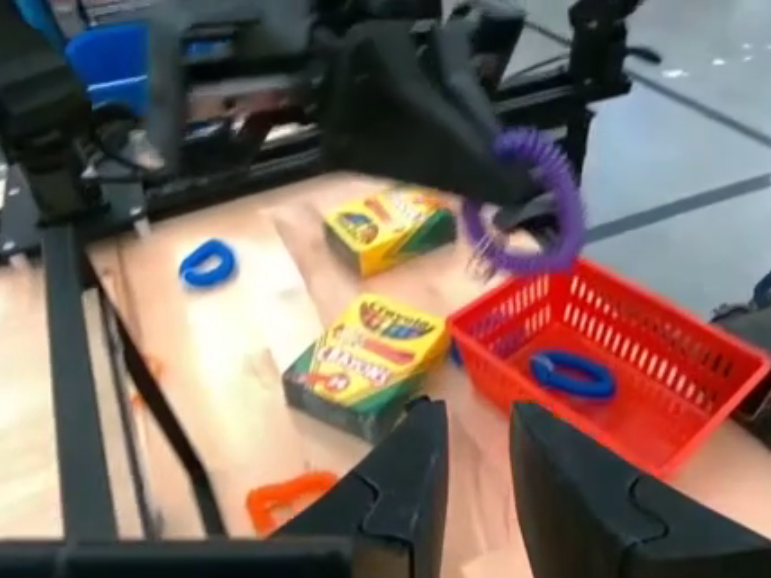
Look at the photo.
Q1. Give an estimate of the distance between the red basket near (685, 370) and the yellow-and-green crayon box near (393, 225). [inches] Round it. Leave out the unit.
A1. 10

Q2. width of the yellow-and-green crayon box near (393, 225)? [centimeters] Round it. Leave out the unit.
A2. 11

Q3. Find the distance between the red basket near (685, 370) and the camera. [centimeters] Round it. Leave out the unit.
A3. 36

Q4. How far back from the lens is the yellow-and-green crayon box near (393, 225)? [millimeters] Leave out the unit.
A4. 488

